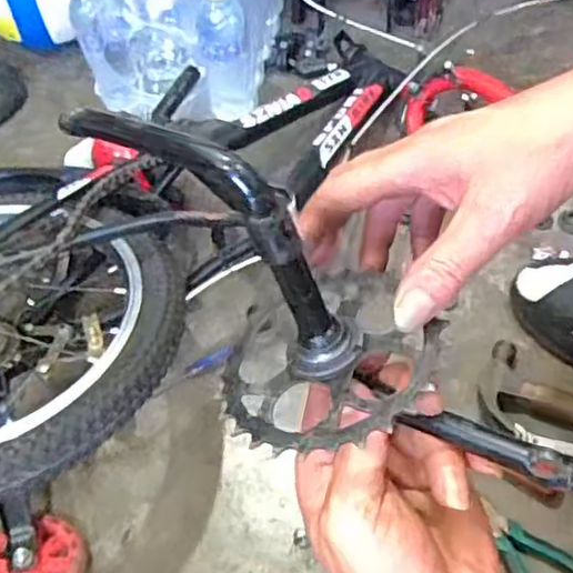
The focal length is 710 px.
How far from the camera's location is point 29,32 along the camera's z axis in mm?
1023

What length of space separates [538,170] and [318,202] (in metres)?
0.105

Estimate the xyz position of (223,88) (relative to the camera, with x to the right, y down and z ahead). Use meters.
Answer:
(-0.089, -0.281, 0.999)

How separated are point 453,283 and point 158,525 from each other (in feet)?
1.664

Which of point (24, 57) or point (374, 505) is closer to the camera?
point (374, 505)

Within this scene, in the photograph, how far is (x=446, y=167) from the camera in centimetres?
31.7

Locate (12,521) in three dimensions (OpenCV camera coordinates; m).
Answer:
(-0.254, 0.217, 0.687)

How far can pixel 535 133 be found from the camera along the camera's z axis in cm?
30.4

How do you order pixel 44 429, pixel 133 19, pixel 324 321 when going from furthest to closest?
pixel 133 19 → pixel 44 429 → pixel 324 321

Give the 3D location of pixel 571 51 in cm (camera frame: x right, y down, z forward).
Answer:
(41.5, -34.3, 101.0)

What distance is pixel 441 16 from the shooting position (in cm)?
104.5

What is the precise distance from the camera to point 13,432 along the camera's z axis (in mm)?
554

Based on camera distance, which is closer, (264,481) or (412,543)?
(412,543)

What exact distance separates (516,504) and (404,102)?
529 mm

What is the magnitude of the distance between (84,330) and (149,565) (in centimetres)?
23.0

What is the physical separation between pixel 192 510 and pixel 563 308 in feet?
1.376

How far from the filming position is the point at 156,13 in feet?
2.886

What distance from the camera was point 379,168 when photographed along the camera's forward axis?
334mm

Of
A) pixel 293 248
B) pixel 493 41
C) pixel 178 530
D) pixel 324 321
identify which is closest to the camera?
pixel 293 248

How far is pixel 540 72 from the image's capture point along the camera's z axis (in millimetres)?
999

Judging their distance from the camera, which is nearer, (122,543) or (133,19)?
(122,543)

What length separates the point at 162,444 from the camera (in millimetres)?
761

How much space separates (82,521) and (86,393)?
22.2cm
